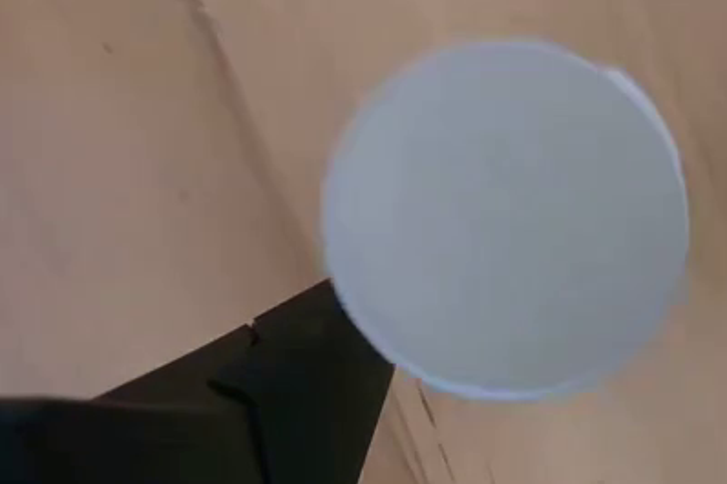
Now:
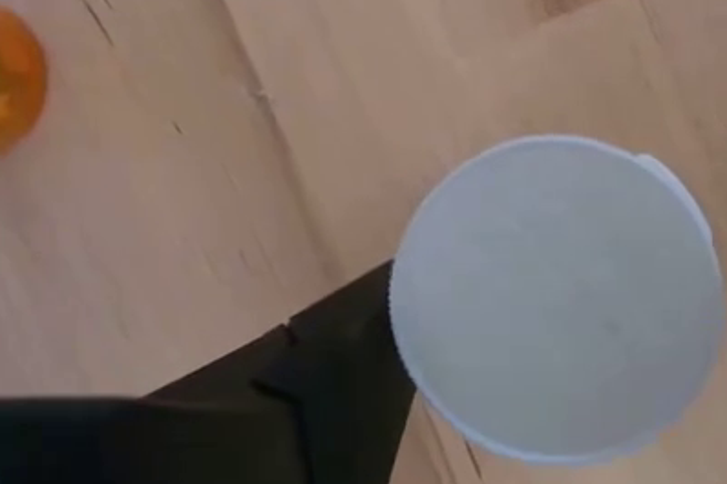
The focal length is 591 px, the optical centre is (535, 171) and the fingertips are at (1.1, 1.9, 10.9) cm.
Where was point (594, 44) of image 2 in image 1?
out of view
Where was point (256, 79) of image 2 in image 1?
out of view
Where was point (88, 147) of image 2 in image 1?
[9, 68]
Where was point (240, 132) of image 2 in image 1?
[178, 54]
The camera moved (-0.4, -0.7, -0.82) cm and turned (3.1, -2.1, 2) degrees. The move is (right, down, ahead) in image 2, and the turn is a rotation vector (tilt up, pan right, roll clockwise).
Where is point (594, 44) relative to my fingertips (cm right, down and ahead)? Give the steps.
Match in image 1: out of view, so can't triangulate
Depth by eye ≈ 14.2 cm
Right of the camera = (x − centre x) × depth ÷ focal length = (594 − 535) × 14.2 ÷ 591 = 1.4 cm
Down from the camera = (y − centre y) × depth ÷ focal length = (44 − 171) × 14.2 ÷ 591 = -3.1 cm
From the fingertips = (right, down, depth) − fingertips = (1.4, -3.1, 14.2) − (1.1, 1.9, 10.9) = (0.3, -5.0, 3.3) cm
Would closing now pinch that exact spot? no
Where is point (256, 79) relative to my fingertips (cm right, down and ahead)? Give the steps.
Match in image 1: out of view, so can't triangulate
Depth by eye ≈ 14.6 cm
Right of the camera = (x − centre x) × depth ÷ focal length = (256 − 535) × 14.6 ÷ 591 = -6.9 cm
Down from the camera = (y − centre y) × depth ÷ focal length = (79 − 171) × 14.6 ÷ 591 = -2.3 cm
From the fingertips = (right, down, depth) − fingertips = (-6.9, -2.3, 14.6) − (1.1, 1.9, 10.9) = (-8.0, -4.2, 3.7) cm
Would closing now pinch that exact spot? no
